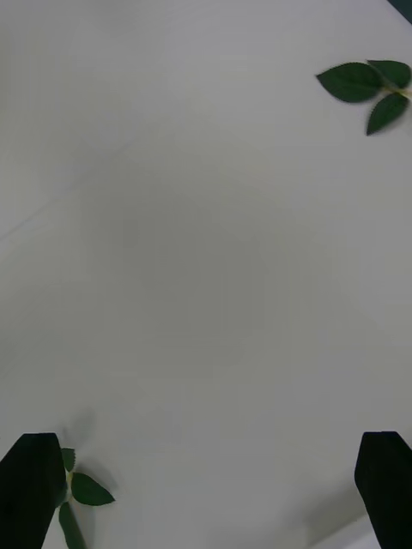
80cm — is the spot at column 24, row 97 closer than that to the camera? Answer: yes
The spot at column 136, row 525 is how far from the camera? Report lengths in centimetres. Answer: approx. 38.3cm
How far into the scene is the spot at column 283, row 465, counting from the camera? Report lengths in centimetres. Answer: approx. 36.4cm
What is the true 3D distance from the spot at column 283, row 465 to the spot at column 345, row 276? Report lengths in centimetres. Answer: approx. 21.8cm
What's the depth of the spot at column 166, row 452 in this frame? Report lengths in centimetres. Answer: approx. 38.8cm
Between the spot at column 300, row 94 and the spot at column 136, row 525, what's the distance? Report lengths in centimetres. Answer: approx. 55.0cm
